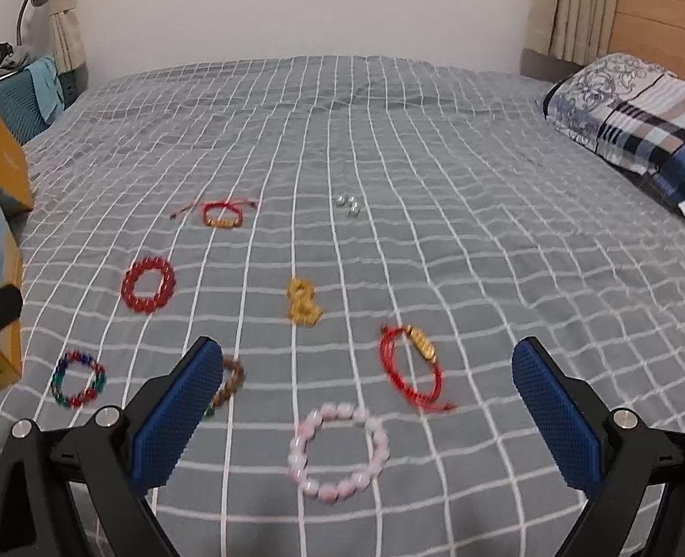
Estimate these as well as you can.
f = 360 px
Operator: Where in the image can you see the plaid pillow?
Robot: (664, 137)
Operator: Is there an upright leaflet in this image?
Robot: no
